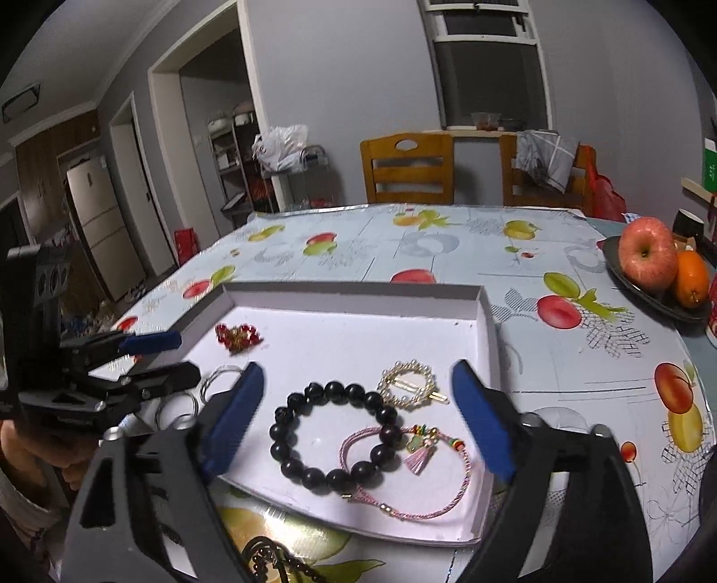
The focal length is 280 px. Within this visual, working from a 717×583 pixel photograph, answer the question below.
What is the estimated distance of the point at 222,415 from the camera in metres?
0.07

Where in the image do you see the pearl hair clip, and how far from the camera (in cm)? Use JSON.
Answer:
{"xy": [408, 386], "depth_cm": 19.0}

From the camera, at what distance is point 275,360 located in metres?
0.23

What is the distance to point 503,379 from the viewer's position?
179mm

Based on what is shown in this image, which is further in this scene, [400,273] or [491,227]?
[491,227]

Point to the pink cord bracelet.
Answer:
[408,476]

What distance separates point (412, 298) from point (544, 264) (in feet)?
0.68

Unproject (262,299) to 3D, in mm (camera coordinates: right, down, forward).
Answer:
(-106, 5, 305)

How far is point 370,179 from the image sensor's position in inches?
46.01

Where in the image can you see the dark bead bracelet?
(336, 437)

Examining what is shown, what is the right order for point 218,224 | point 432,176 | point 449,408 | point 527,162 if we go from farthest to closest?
point 218,224
point 432,176
point 527,162
point 449,408

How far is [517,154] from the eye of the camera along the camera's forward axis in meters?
0.83

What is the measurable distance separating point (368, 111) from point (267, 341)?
1.23m

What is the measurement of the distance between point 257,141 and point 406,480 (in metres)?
1.48

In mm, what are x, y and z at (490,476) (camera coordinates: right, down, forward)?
(63, 84, 96)

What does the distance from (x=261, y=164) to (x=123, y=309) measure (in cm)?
242.2

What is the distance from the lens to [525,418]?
0.220 ft

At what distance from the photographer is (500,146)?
33.93 inches

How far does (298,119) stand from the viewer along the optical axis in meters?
1.22

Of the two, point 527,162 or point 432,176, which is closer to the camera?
point 527,162
